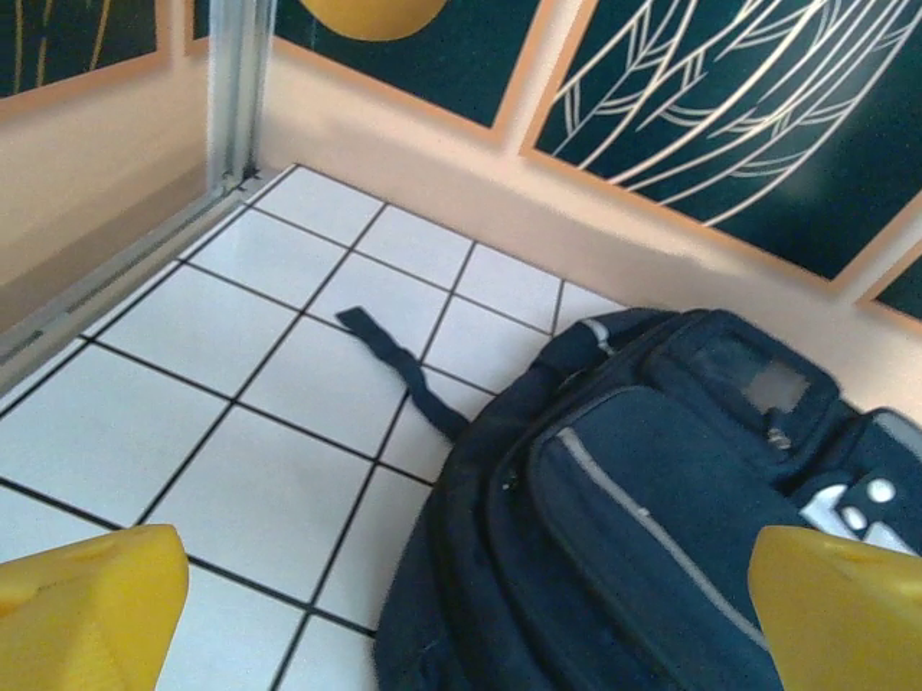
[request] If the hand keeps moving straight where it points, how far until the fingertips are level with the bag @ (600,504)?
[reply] Around 0.15 meters.
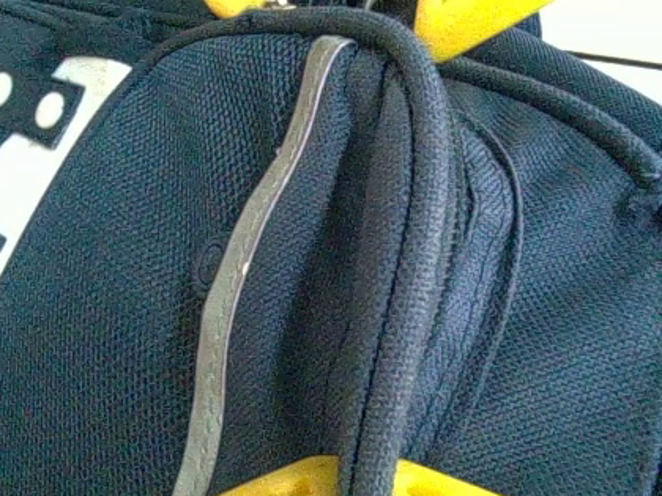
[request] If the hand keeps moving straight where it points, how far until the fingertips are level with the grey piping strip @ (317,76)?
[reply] Around 0.06 meters.
